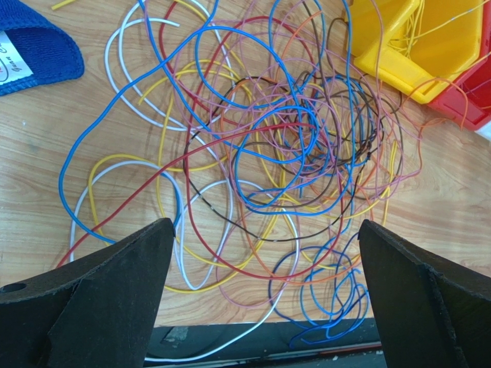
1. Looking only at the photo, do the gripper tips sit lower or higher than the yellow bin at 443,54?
lower
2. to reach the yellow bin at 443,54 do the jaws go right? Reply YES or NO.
YES
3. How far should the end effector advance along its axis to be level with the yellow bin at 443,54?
25.3cm
